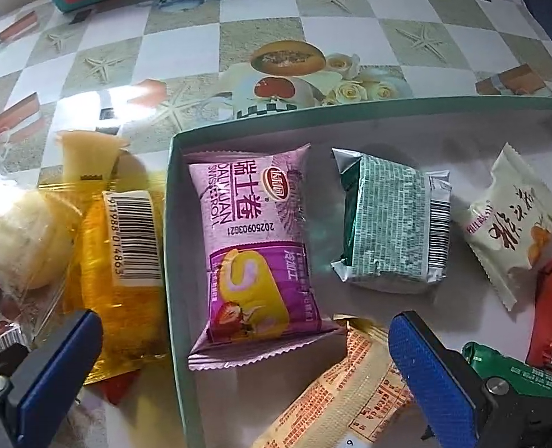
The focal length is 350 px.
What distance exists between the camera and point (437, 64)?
0.228 metres

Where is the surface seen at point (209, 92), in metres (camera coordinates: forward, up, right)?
(0.220, 0.090, -0.044)

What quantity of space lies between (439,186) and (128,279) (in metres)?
0.153

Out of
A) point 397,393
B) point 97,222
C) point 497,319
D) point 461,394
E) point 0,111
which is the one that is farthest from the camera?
point 0,111

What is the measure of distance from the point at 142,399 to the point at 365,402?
0.371ft

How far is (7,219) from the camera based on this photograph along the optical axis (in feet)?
0.481

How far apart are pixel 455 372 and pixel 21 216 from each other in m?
0.205

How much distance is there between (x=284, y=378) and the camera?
15.8cm

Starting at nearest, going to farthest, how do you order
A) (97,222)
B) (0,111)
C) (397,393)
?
(397,393) → (97,222) → (0,111)

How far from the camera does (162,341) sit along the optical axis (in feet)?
0.467

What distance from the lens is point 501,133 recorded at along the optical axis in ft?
0.665

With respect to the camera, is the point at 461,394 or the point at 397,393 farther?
the point at 397,393

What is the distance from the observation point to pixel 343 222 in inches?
7.19

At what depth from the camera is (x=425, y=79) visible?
0.223 meters

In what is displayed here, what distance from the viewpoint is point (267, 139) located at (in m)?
0.181

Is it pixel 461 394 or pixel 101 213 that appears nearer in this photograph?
pixel 461 394

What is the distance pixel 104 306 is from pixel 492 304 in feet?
0.660

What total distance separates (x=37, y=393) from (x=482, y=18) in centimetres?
40.9

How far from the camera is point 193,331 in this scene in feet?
0.481

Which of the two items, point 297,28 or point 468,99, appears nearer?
point 468,99

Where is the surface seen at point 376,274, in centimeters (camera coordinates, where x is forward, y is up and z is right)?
(15.1, -2.3, 4.6)

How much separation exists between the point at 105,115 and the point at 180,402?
19.5cm

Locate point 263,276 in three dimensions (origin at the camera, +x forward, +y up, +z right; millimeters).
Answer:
(136, -21, -5)
